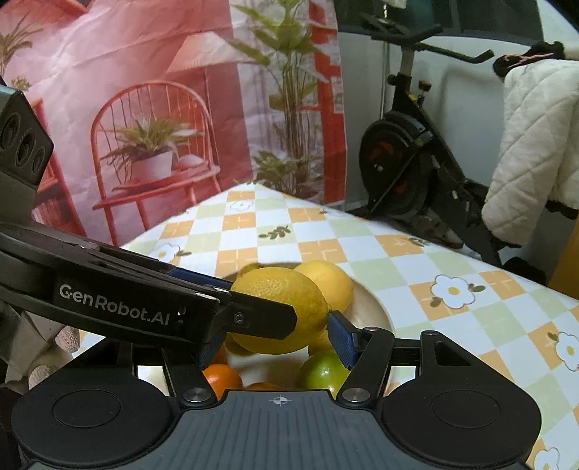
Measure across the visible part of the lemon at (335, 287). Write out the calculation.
True size: about 5.1 cm
Edges: (310, 261), (350, 303)
Apparent size = sqrt((350 - 310)^2 + (303 - 261)^2) = 58 px
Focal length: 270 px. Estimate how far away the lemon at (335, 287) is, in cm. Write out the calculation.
Depth = focal length * true size / apparent size = 270 * 5.1 / 58 = 23.7 cm
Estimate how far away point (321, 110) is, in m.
0.882
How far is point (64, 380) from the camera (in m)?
0.048
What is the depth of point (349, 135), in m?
1.288
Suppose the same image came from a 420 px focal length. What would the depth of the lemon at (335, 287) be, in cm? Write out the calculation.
Depth = focal length * true size / apparent size = 420 * 5.1 / 58 = 36.9 cm
